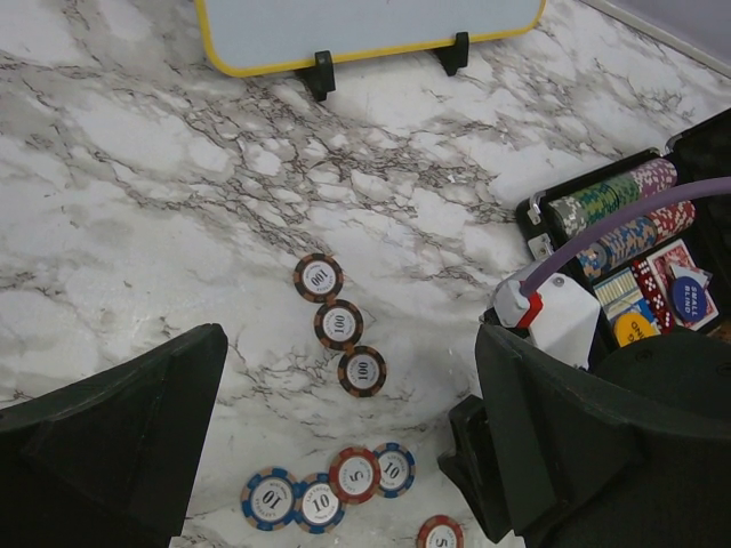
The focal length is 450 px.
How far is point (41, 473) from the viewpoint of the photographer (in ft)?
0.215

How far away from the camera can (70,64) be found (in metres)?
0.327

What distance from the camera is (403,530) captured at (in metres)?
0.336

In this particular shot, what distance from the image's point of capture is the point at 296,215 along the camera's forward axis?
1.188 ft

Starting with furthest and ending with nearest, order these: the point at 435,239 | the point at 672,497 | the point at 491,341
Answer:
the point at 435,239
the point at 491,341
the point at 672,497

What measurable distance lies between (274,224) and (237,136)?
0.079 m

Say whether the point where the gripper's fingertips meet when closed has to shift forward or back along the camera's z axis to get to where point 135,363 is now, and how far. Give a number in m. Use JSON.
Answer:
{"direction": "back", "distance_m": 0.044}

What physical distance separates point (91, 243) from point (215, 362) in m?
0.224

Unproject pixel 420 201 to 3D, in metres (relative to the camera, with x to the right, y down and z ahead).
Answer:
(0.047, -0.071, 0.407)

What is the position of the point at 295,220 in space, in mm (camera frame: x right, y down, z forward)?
(-59, -47, 360)

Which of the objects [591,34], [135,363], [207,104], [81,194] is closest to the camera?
[135,363]

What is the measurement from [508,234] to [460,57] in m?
0.178

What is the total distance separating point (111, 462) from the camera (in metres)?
0.083

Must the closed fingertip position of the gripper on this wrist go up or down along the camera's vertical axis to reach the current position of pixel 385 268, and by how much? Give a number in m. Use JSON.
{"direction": "up", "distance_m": 0.028}

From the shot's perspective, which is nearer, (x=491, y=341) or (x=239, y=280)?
(x=491, y=341)

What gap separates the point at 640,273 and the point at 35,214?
518 millimetres

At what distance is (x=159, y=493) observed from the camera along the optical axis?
0.102m

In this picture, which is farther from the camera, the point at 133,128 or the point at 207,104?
the point at 207,104

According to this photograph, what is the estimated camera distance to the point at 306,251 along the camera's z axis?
359 millimetres

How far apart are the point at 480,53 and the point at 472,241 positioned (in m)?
0.216

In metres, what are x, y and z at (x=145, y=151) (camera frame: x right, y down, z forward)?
(-0.167, -0.096, 0.332)

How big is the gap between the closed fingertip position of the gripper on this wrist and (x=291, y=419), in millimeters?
201

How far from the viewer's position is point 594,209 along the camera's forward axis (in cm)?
41.5

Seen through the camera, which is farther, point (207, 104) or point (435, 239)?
point (435, 239)

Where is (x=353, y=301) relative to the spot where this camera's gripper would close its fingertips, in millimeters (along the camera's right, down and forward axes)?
(-6, -1, 214)

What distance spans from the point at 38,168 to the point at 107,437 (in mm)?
304

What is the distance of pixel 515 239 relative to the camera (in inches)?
17.14
